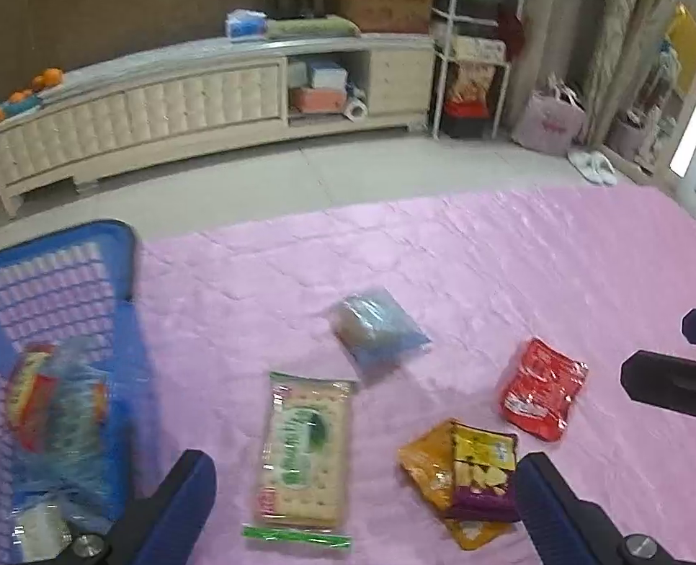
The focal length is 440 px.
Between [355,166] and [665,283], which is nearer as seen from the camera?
[665,283]

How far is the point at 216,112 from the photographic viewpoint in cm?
142.9

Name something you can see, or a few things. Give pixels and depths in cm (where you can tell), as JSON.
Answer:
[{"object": "long cream cabinet", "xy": [154, 117], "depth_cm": 134.5}, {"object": "green cracker pack", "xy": [304, 449], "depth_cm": 27.5}, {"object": "blue plastic basket", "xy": [31, 277], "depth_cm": 26.8}, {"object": "red pack", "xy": [542, 388], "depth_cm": 32.4}, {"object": "shelf rack", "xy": [470, 31], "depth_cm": 146.5}, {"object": "clear blue pack", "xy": [380, 329]}]

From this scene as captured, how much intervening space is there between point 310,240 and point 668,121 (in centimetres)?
281.7

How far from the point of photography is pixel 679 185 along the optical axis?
1563 mm

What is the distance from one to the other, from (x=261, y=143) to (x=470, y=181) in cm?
76.7

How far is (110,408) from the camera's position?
0.17 metres

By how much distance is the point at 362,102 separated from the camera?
1.61 m

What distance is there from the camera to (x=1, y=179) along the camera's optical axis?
1.21 m

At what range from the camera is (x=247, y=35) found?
134.5 centimetres

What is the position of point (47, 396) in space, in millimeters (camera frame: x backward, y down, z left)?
(-204, 59, 173)

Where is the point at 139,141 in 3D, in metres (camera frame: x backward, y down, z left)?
(-1.381, -0.512, 0.729)

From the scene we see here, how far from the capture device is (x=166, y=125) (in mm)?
1384

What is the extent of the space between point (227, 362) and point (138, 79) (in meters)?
1.30

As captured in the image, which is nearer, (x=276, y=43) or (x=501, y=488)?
(x=501, y=488)

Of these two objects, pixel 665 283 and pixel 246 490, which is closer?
pixel 246 490

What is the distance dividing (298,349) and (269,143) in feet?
4.71

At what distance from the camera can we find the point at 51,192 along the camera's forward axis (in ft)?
4.63
